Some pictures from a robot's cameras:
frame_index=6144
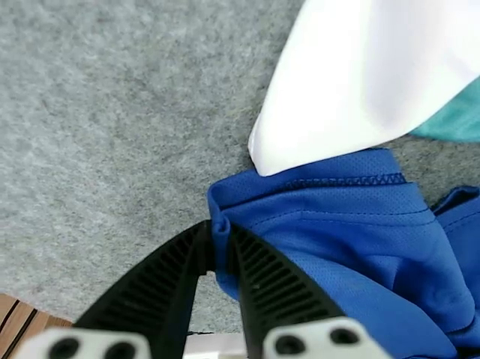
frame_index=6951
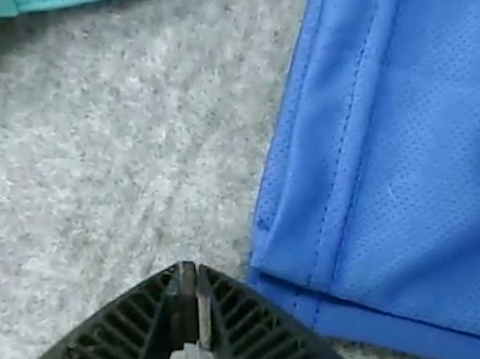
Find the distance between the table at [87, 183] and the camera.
Roughly 0.145 metres
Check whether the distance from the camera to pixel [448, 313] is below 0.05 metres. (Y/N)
N
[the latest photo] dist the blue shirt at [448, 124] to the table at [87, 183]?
Roughly 0.091 metres
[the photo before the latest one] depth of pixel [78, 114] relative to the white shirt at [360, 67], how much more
Roughly 0.028 metres
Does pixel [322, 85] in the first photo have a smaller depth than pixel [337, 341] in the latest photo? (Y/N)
Y
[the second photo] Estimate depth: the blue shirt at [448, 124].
Roughly 0.131 metres
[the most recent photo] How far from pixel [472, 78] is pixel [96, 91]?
Roughly 0.093 metres
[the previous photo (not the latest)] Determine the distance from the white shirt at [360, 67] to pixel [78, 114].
Roughly 0.102 metres
